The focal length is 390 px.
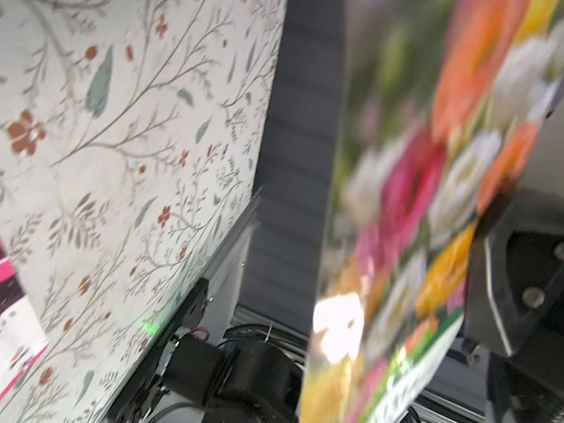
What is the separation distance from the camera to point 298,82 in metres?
0.56

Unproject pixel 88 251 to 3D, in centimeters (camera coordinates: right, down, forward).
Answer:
(-11.6, 2.2, 22.0)

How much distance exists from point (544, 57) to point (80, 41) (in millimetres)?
164

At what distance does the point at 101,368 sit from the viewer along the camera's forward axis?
0.924ft

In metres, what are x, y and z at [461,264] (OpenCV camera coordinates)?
(0.060, 0.018, 0.148)

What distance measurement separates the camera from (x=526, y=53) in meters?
0.11

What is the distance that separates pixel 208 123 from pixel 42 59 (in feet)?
0.64

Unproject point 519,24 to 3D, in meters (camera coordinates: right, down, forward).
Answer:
(0.048, -0.035, 0.097)

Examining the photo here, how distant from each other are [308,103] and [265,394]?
14.21 inches

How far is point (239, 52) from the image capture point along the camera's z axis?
1.199 feet

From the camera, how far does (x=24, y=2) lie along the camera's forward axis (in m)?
0.14

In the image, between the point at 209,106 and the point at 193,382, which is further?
the point at 193,382

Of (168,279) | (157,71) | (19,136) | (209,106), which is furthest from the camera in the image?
(168,279)

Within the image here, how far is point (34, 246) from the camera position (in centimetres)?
17.2

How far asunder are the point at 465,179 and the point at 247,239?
57.1 centimetres

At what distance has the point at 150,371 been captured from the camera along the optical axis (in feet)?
1.23

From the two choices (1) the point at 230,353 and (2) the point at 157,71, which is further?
(1) the point at 230,353

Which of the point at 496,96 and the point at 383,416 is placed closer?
the point at 496,96

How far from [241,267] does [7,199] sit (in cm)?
57.1

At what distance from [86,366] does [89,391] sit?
0.03m

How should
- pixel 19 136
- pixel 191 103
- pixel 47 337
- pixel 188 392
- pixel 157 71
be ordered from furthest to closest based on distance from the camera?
1. pixel 188 392
2. pixel 191 103
3. pixel 157 71
4. pixel 47 337
5. pixel 19 136

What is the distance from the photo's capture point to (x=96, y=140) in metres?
0.20

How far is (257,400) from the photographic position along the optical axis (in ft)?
1.23
